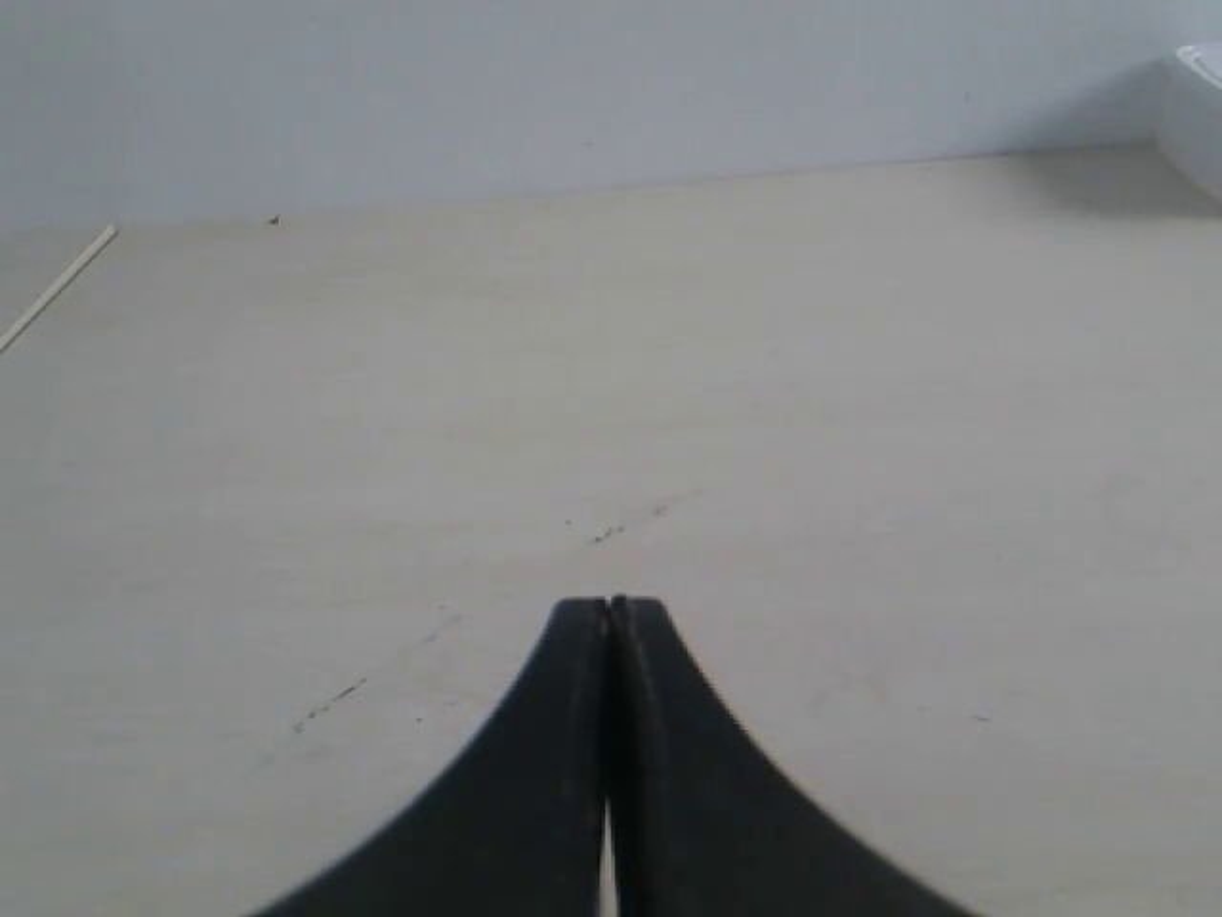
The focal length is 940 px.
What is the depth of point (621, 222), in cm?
63.1
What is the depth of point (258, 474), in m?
0.440
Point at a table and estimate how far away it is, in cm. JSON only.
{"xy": [575, 383], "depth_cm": 47.7}
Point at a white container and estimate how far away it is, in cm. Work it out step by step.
Location: (1200, 117)
Edge pixels: (1188, 46), (1188, 178)
Span in the image = 178 - 46 = 132 px
True span ≈ 8.4 cm
Depth = focal length · true span / span in the image = 940 · 8.4 / 132 = 59.8 cm
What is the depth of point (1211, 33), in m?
0.603
